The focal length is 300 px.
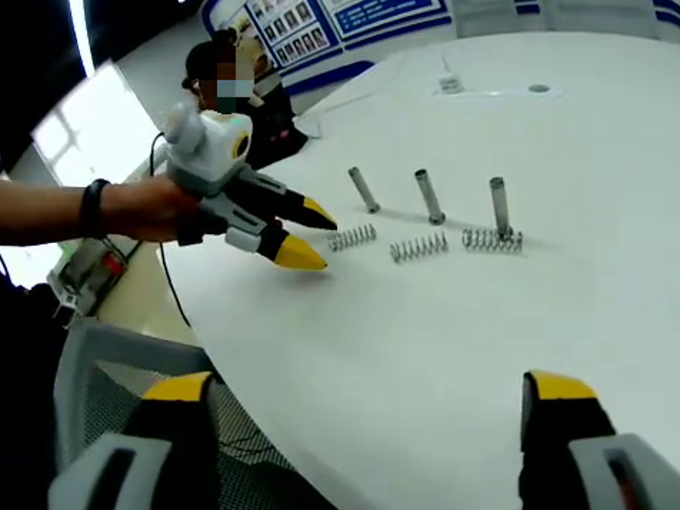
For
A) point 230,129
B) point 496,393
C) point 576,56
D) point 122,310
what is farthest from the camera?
point 122,310

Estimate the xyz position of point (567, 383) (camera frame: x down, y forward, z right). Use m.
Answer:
(0.052, 0.082, 0.085)

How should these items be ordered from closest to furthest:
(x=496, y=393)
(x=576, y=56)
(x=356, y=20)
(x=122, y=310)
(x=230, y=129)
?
1. (x=496, y=393)
2. (x=230, y=129)
3. (x=576, y=56)
4. (x=356, y=20)
5. (x=122, y=310)

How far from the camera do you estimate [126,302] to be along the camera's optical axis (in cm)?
270.1

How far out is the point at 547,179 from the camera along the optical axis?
240 millimetres

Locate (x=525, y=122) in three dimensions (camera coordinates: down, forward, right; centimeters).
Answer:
(-17.8, 31.8, 24.6)

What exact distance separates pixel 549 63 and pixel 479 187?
456 millimetres

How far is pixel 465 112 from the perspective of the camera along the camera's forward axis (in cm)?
40.7

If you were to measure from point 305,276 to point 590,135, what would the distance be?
1.246ft

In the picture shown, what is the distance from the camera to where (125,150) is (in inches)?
129.99

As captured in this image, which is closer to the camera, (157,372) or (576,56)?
(157,372)

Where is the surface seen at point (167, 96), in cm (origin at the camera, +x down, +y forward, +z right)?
(-227.1, 347.4, -263.8)

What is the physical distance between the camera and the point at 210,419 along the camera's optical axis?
88mm

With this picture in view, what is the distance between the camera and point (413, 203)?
0.316m

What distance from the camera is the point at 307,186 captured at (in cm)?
46.8

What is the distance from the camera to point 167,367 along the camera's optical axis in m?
0.280

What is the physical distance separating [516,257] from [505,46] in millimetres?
762

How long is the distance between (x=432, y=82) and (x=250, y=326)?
61.5cm

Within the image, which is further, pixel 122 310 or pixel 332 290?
pixel 122 310

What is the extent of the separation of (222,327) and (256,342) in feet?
0.225

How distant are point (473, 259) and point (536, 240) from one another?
0.187 ft

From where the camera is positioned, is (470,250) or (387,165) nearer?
(470,250)

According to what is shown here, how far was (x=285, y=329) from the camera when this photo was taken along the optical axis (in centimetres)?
27.9
